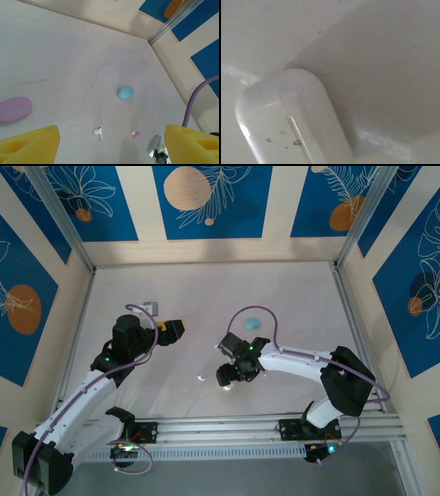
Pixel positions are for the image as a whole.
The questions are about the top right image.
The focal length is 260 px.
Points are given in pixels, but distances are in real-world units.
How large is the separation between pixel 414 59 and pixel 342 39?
3.2cm

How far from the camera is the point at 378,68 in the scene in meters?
0.113

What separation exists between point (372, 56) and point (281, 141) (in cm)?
5.4

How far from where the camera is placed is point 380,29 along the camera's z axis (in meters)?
0.109

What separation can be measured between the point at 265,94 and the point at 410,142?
70mm

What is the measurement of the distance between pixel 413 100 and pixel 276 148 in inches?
2.54

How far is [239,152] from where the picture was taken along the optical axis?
0.138 metres

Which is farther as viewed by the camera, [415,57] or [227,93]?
[227,93]

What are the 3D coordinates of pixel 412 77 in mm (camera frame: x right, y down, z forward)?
(35, -2, 112)

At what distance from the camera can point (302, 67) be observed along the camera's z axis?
119 millimetres

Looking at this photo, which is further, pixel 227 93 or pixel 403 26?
pixel 227 93

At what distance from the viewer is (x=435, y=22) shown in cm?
10.5

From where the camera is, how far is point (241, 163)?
140 millimetres

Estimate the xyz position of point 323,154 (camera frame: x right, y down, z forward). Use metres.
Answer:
(-0.003, 0.032, 0.111)

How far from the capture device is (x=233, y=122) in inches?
5.26

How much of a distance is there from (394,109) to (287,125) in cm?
4.9

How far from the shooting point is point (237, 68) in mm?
125

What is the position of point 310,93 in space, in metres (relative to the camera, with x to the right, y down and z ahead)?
(-0.009, 0.005, 0.111)

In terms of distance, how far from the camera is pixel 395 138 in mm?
120

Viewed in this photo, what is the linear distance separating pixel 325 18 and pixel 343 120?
48 mm
